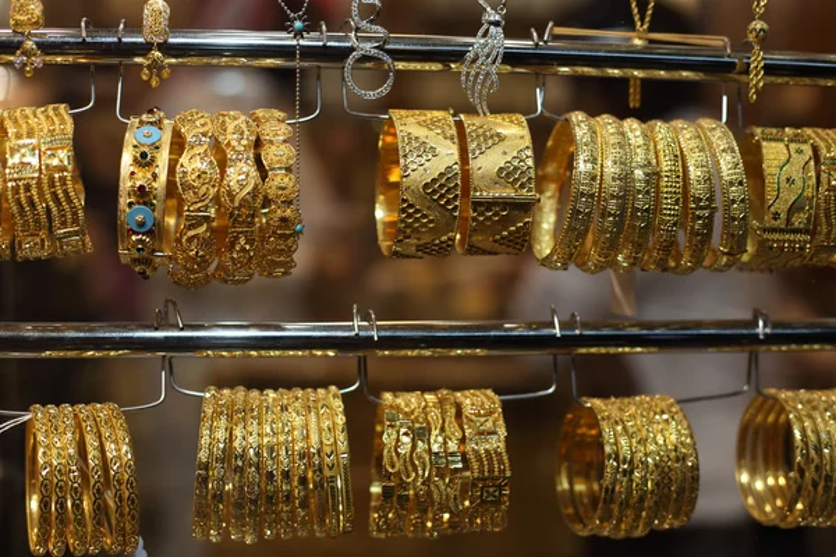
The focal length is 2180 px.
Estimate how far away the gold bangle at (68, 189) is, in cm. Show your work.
Endpoints: (51, 104), (74, 255)
Real size ≈ 6.5 cm
Apparent size = √((74 − 51)² + (255 − 104)²) = 153 px
Depth = focal length × real size ÷ apparent size = 2180 × 6.5 ÷ 153 = 92.6 cm
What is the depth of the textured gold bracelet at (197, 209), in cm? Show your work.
Endpoints: (199, 110), (192, 286)
Real size ≈ 7.5 cm
Apparent size = √((199 − 192)² + (286 − 110)²) = 176 px
Depth = focal length × real size ÷ apparent size = 2180 × 7.5 ÷ 176 = 92.9 cm
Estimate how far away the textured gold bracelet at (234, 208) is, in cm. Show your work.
Endpoints: (235, 111), (237, 284)
Real size ≈ 7.4 cm
Apparent size = √((237 − 235)² + (284 − 111)²) = 173 px
Depth = focal length × real size ÷ apparent size = 2180 × 7.4 ÷ 173 = 93.2 cm
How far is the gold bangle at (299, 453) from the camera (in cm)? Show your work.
Endpoints: (299, 389), (301, 536)
Real size ≈ 6.4 cm
Apparent size = √((301 − 299)² + (536 − 389)²) = 147 px
Depth = focal length × real size ÷ apparent size = 2180 × 6.4 ÷ 147 = 94.9 cm
